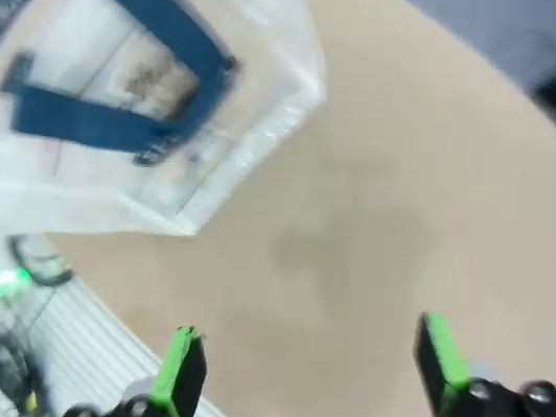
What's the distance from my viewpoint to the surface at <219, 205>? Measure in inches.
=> 18.3 in
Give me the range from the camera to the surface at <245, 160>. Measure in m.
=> 0.460 m
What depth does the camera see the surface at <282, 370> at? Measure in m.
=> 0.461 m
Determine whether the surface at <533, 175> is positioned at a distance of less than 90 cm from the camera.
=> yes
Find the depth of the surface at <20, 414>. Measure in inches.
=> 25.8 in
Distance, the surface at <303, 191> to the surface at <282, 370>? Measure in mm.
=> 233 mm
